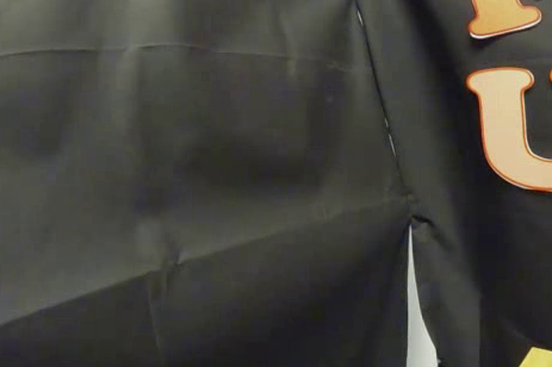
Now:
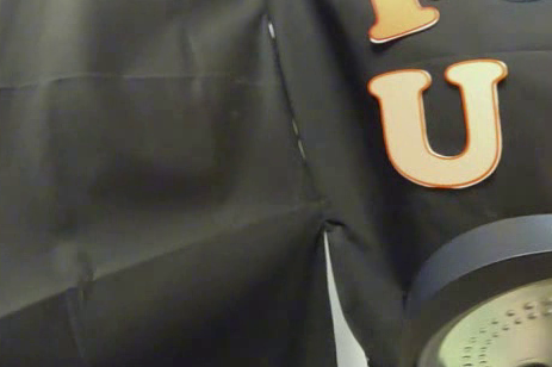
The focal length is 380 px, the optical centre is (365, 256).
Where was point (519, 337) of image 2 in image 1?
out of view
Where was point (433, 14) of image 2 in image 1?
[535, 14]
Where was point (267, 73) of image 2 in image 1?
[359, 61]
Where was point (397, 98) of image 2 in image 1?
[498, 96]
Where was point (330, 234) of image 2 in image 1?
[416, 230]
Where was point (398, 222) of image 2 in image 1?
[487, 222]
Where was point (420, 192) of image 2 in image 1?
[516, 193]
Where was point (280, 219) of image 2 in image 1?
[371, 212]
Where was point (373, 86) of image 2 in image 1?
[472, 82]
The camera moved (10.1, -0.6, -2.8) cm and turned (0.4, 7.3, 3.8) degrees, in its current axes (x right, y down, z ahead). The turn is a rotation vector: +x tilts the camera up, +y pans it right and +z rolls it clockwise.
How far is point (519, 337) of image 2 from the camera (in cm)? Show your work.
In image 1: out of view, so can't triangulate
Estimated depth ≈ 26.6 cm
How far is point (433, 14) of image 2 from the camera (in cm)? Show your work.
In image 1: (535, 14)
Lens distortion: too large to triangulate
Estimated depth ≈ 69.6 cm
